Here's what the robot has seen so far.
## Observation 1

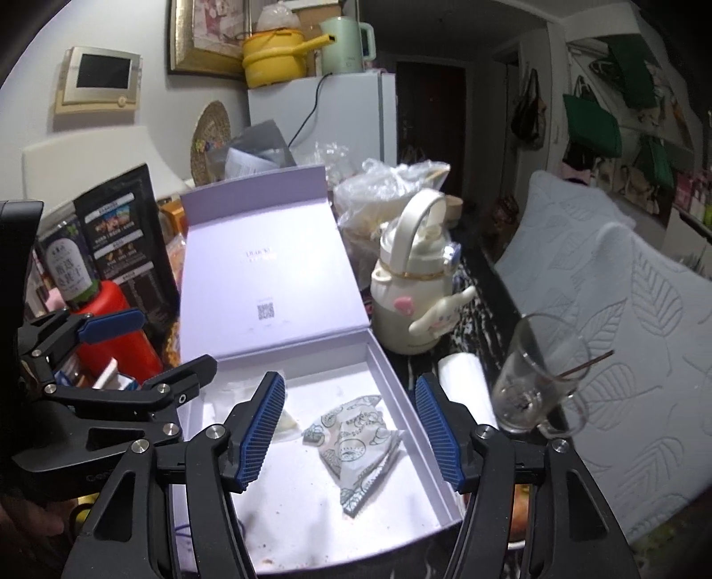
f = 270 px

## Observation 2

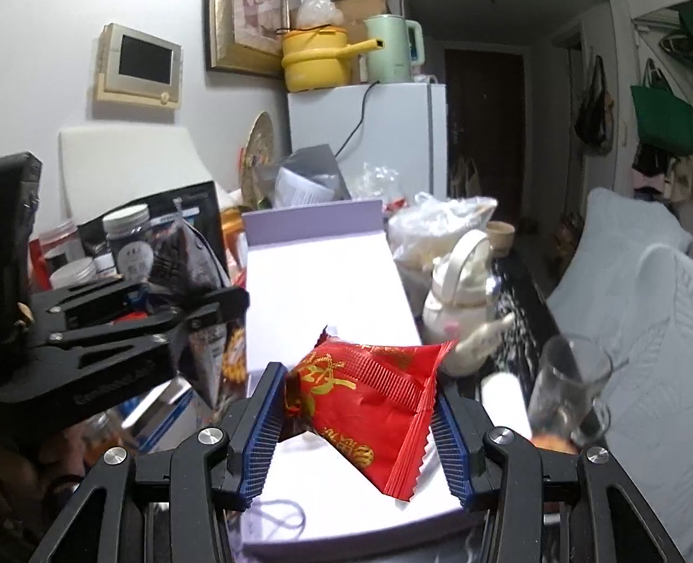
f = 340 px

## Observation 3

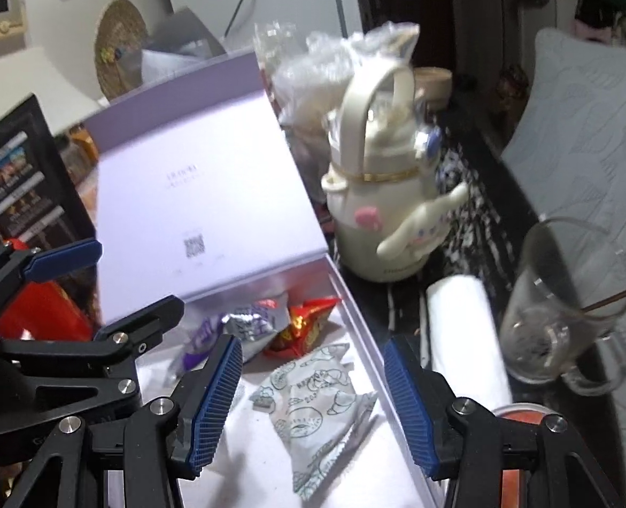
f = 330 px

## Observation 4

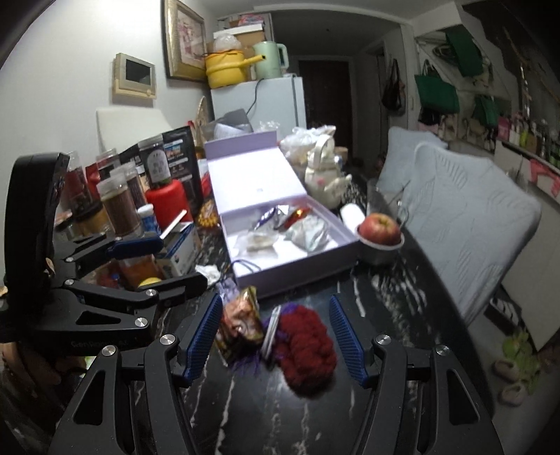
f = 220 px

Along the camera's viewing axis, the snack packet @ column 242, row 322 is 0.25 m out.
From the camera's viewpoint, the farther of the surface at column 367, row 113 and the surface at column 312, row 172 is the surface at column 367, row 113.
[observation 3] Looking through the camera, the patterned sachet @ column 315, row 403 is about 0.20 m away.
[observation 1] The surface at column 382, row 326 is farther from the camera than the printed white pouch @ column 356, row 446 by 0.11 m.
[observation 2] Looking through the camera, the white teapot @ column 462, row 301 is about 0.39 m away.
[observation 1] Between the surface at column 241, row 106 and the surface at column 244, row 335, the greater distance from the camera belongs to the surface at column 241, row 106.
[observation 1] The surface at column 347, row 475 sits 0.19 m from the camera.
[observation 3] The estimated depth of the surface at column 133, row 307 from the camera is 0.26 m.
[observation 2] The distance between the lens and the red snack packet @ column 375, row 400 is 0.09 m.
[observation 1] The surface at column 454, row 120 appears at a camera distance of 2.75 m.
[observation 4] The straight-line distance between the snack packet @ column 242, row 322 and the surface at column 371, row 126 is 3.55 m.
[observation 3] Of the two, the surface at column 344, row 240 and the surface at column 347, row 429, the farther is the surface at column 344, row 240.
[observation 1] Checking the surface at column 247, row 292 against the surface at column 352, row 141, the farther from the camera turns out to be the surface at column 352, row 141.
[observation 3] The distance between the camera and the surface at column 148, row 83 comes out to 0.42 m.
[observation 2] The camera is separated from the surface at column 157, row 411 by 0.31 m.
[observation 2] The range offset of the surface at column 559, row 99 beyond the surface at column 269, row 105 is 1.29 m.
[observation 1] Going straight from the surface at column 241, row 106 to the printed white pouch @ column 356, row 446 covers 1.15 m.
